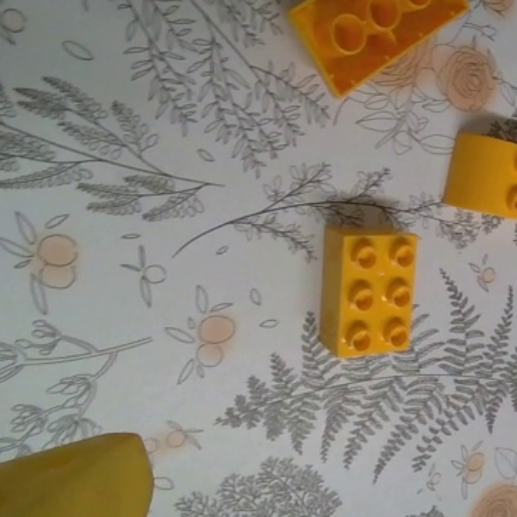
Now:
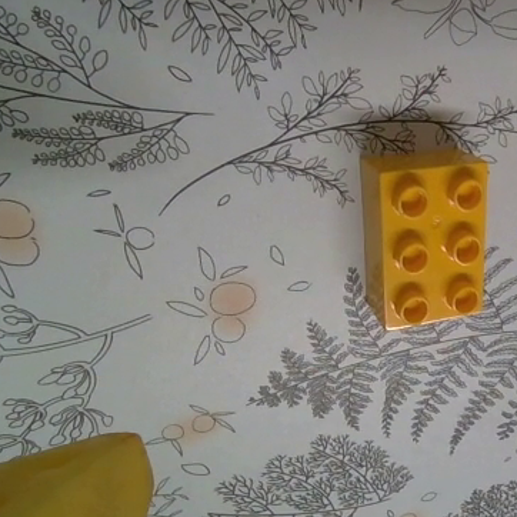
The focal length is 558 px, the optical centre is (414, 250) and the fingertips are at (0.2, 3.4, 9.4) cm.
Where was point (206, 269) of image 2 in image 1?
[200, 303]
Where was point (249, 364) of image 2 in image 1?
[221, 387]
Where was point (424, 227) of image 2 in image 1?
[372, 278]
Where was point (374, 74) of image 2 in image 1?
[340, 169]
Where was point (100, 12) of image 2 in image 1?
[159, 108]
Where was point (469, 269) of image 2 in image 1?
[402, 312]
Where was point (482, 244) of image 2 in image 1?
[411, 296]
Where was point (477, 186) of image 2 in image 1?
[411, 250]
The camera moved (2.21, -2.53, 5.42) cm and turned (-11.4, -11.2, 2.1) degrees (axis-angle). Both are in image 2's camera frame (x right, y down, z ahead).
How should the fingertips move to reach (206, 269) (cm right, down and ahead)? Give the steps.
Match in image 1: (200, 303)
Lens distortion: small
Corrected for the turn = (200, 303) rotated by (11.4, 11.2, -2.1) degrees = (318, 197)
Parallax in x = 318 − 206 = 112 px
Pixels from centre = 318 − 414 = -96 px
Depth = (focal length × move right − pixels from centre × move ahead) / parallax = (558 × 2.21 − (-96) × 5.42) / 112 = (1233.18 − (-520.32)) / 112 = 1753.5 / 112 = 15.7 cm
Right of the camera = (x − centre x) × depth / focal length = (206 − 414) × 15.7 / 558 = -5.9 cm
Down from the camera = (y − centre y) × depth / focal length = (269 − 250) × 15.7 / 558 = 0.5 cm
Offset = (right, down, depth) − fingertips = (-5.9, 0.5, 15.7) − (0.2, 3.4, 9.4) = (-6.1, -2.9, 6.3) cm
Would the fingertips close on that exact spot? no
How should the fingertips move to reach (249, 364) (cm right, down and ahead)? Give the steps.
Match in image 1: (221, 387)
Lens distortion: small
Corrected for the turn = (221, 387) rotated by (11.4, 11.2, -2.1) degrees = (343, 274)
Parallax in x = 343 − 249 = 94 px
Pixels from centre = 343 − 414 = -71 px
Depth = (focal length × move right − pixels from centre × move ahead) / parallax = (558 × 2.21 − (-71) × 5.42) / 94 = (1233.18 − (-384.82)) / 94 = 1618 / 94 = 17.2 cm
Right of the camera = (x − centre x) × depth / focal length = (249 − 414) × 17.2 / 558 = -5.1 cm
Down from the camera = (y − centre y) × depth / focal length = (364 − 250) × 17.2 / 558 = 3.5 cm
Offset = (right, down, depth) − fingertips = (-5.1, 3.5, 17.2) − (0.2, 3.4, 9.4) = (-5.3, 0.1, 7.8) cm
Would the fingertips close on that exact spot? no
